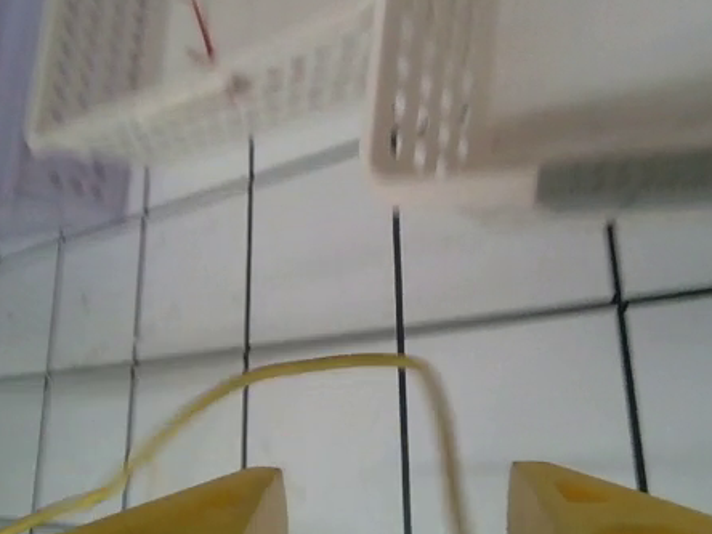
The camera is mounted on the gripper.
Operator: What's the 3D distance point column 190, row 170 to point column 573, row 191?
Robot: 29.5cm.
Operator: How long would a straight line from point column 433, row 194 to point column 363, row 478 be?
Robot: 15.1cm.
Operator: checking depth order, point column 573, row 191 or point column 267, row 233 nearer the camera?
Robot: Point column 573, row 191.
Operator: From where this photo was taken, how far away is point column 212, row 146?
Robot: 39.2cm.
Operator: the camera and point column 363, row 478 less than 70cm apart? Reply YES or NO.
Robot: YES.
